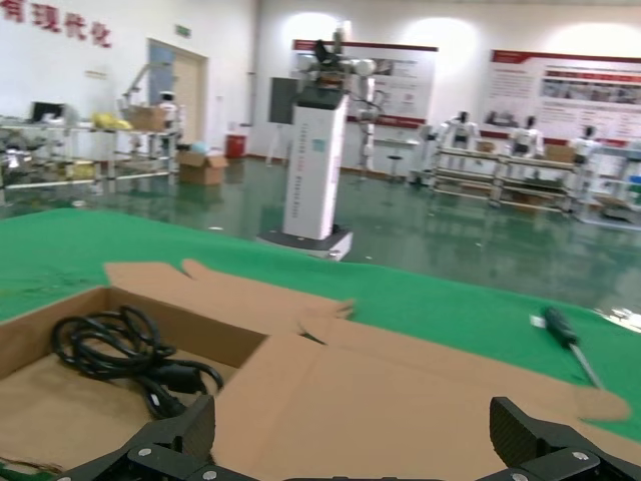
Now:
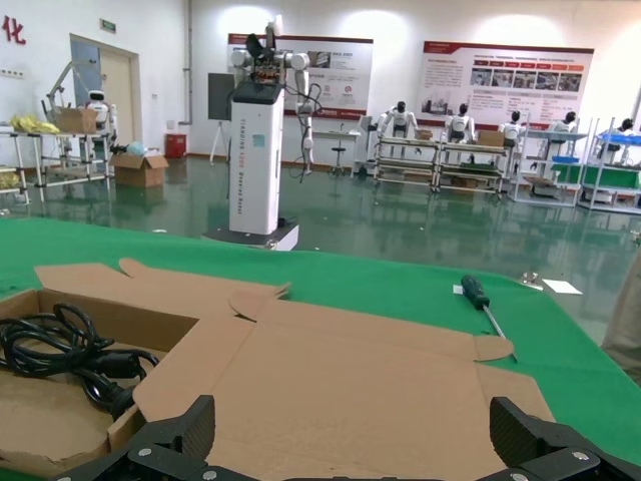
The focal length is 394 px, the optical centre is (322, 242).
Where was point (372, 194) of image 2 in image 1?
[426, 205]
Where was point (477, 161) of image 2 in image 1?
[542, 177]
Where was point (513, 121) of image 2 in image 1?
[585, 137]
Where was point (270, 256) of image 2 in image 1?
[330, 266]
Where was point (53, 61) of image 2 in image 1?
[132, 63]
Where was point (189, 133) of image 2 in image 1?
[249, 135]
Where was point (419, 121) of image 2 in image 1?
[481, 133]
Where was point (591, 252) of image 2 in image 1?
out of view
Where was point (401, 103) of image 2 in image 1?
[463, 113]
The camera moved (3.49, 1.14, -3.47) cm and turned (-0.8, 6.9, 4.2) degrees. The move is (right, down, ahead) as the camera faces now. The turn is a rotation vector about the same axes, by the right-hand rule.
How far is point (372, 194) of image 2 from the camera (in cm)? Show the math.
In image 1: (426, 205)
Lens distortion: small
Without the rotation = (426, 205) rotated by (0.8, -6.9, -4.2) degrees = (374, 195)
Parallax in x = 374 − 372 = 2 px, too small to triangulate
Estimated depth ≈ 549.9 cm
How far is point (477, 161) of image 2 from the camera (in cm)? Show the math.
In image 1: (542, 177)
Lens distortion: small
Without the rotation = (542, 177) rotated by (0.8, -6.9, -4.2) degrees = (479, 162)
Parallax in x = 479 − 477 = 2 px, too small to triangulate
Estimated depth ≈ 589.7 cm
